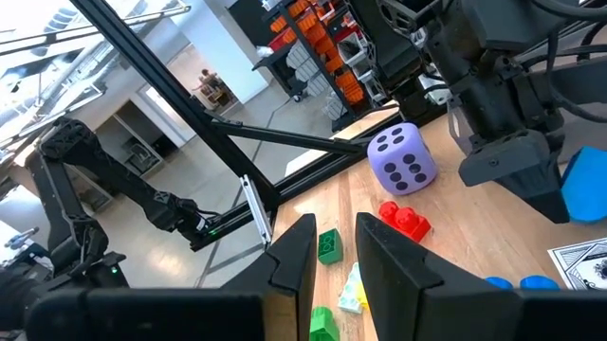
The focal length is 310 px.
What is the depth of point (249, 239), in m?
2.538
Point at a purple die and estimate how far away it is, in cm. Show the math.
Location: (401, 161)
Edges: (385, 130), (416, 190)
Size in the image = sqrt((416 - 385)^2 + (190 - 130)^2) = 68 px
True size: about 10.1 cm
Distance from the camera = focal length * true size / size in the image = 310 * 10.1 / 68 = 46.0 cm
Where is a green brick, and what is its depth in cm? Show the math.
Location: (329, 240)
Edges: (325, 232), (333, 263)
Size in the image = sqrt((333 - 325)^2 + (263 - 232)^2) = 32 px
True size: about 4.8 cm
Distance from the camera = focal length * true size / size in the image = 310 * 4.8 / 32 = 46.5 cm
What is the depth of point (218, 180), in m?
4.041
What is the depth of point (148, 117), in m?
5.137
